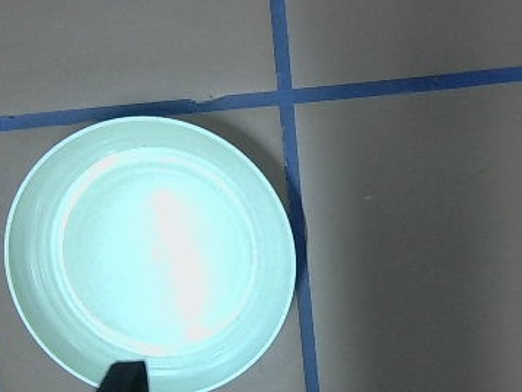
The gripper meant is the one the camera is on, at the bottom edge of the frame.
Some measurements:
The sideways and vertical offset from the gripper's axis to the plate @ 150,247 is 12.3cm left and 4.8cm down.
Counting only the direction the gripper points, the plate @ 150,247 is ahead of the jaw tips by 30.6cm.
